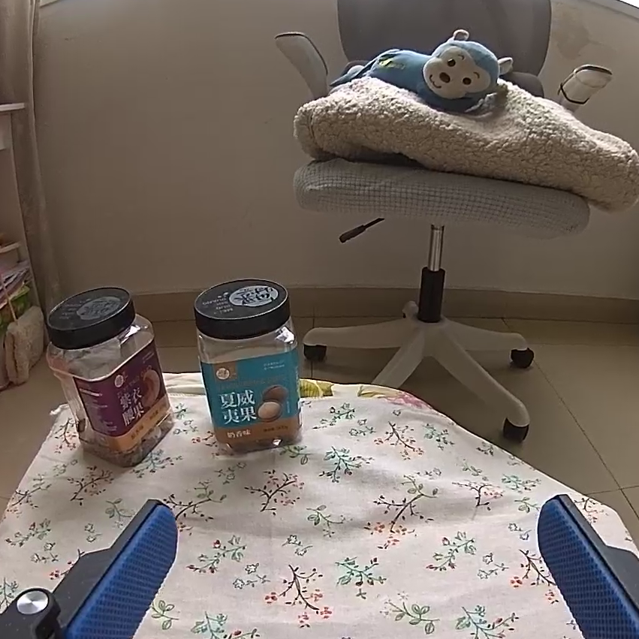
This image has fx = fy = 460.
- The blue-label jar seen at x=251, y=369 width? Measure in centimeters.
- 9.4 cm
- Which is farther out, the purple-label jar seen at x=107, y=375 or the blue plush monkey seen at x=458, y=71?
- The blue plush monkey
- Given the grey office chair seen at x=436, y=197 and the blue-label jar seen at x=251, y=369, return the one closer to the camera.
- The blue-label jar
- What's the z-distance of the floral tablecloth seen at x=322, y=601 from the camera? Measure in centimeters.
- 33.2 cm
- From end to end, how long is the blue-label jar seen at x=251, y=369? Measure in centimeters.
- 17.5 cm
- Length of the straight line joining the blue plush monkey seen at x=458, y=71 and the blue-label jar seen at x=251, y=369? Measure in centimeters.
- 54.0 cm
